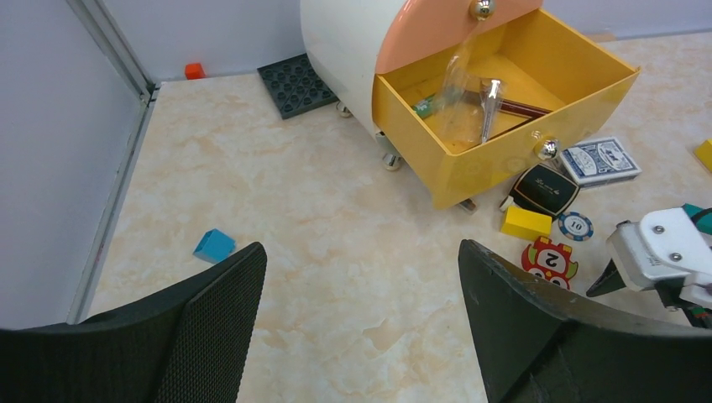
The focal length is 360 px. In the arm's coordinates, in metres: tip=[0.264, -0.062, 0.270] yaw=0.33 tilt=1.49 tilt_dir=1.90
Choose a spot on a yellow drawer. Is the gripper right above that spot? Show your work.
Yellow drawer: at (562, 75)
Spot straight below the gripper: (371, 372)
Error right in the image ≈ 0.222 m
Error up in the image ≈ 0.280 m
Image right, in the arm's axes = (cos(yaw), sin(yaw)) = (cos(0.33), sin(0.33)) = (0.946, 0.324)
Image up, in the arm's axes = (-sin(yaw), cos(yaw)) = (-0.324, 0.946)
Move = error right * image right + error up * image up = 0.222 * (0.946, 0.324) + 0.280 * (-0.324, 0.946) = (0.119, 0.337) m
Target = tip + move = (0.264, -0.062) + (0.119, 0.337) = (0.383, 0.275) m
Distance to move = sqrt(0.119^2 + 0.337^2) = 0.357 m
Lined up (within 0.02 m)? 0.357 >= 0.02, so no
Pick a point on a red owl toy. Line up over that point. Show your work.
Red owl toy: at (547, 262)
Spot straight below the gripper: (371, 372)
Error right in the image ≈ 0.196 m
Error up in the image ≈ 0.105 m
Image right, in the arm's axes = (cos(yaw), sin(yaw)) = (cos(0.33), sin(0.33)) = (0.946, 0.324)
Image up, in the arm's axes = (-sin(yaw), cos(yaw)) = (-0.324, 0.946)
Move = error right * image right + error up * image up = 0.196 * (0.946, 0.324) + 0.105 * (-0.324, 0.946) = (0.151, 0.163) m
Target = tip + move = (0.264, -0.062) + (0.151, 0.163) = (0.415, 0.101) m
Distance to move = sqrt(0.151^2 + 0.163^2) = 0.222 m
Lined up already (within 0.02 m)? 0.222 >= 0.02, so no
